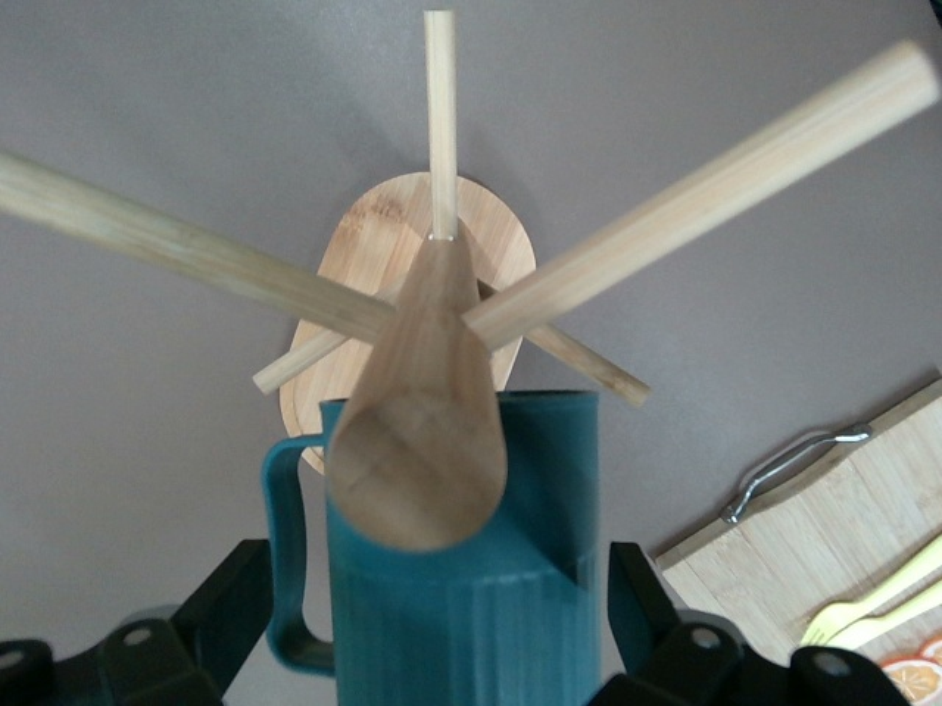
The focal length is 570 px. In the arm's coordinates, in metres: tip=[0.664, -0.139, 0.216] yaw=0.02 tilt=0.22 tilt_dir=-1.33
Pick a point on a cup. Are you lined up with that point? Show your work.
Cup: pixel (486, 618)
Where the gripper would land: (442, 353)
Offset right in the image ≈ 0.010 m
Offset up in the image ≈ 0.022 m, after correcting for the viewing angle (in raw pixels, the point is below the landing spot)
Image right, in the arm's axes = (cos(yaw), sin(yaw)) = (cos(0.02), sin(0.02)) = (1.000, 0.020)
Image up, in the arm's axes = (-sin(yaw), cos(yaw)) = (-0.020, 1.000)
Move = offset right × image right + offset up × image up = 0.010 × (1.000, 0.020) + 0.022 × (-0.020, 1.000) = (0.010, 0.022) m
New position = tip + move = (0.664, -0.139) + (0.010, 0.022) = (0.674, -0.117) m
Distance to move = √(0.010² + 0.022²) = 0.024 m
Lined up (within 0.02 m)? 0.024 ≥ 0.02, so no
